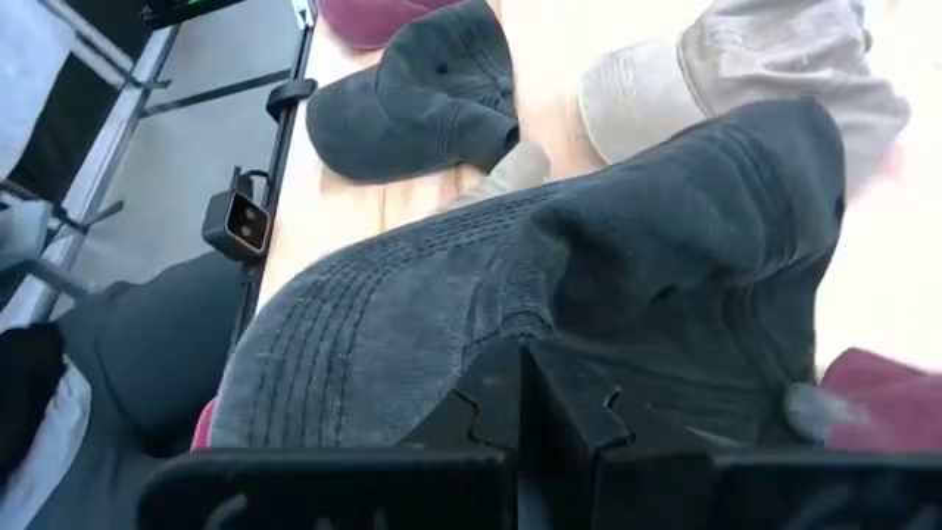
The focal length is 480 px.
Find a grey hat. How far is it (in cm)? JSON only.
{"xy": [414, 117], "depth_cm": 39.6}
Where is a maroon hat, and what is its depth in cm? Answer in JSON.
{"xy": [371, 27], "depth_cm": 51.4}
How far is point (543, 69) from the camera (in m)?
0.44
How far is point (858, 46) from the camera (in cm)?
31.0
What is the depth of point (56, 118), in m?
2.02
